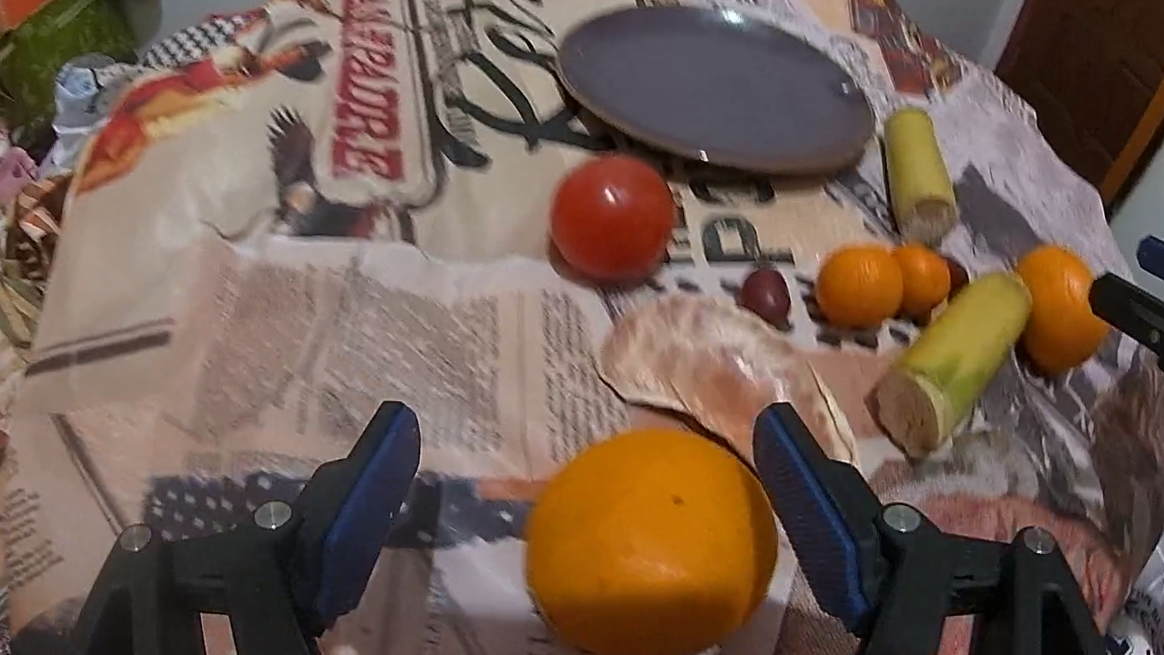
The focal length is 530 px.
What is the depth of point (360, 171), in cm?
22.7
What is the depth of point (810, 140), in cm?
27.1
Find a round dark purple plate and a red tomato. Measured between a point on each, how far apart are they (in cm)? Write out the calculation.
Round dark purple plate: pixel (697, 83), depth ≈ 30.3 cm
Red tomato: pixel (611, 211), depth ≈ 18.8 cm
Offset in the image plane ≈ 11.0 cm
Depth offset = 30.3 − 18.8 = 11.5 cm
Total distance = √(offset in the image plane² + depth offset²) = √(11.0² + 11.5²) = 15.9 cm
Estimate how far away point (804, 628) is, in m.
0.115
